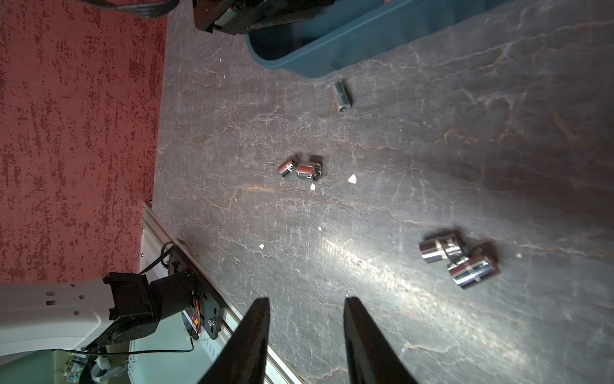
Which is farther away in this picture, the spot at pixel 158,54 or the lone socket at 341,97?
That's the spot at pixel 158,54.

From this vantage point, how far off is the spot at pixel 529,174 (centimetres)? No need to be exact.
Somewhere near 14 cm.

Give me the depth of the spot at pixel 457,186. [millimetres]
That's 162 mm.

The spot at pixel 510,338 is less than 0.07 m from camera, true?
No.

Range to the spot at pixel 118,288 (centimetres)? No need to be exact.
Maybe 31 cm.

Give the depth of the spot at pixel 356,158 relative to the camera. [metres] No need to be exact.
0.21 m.

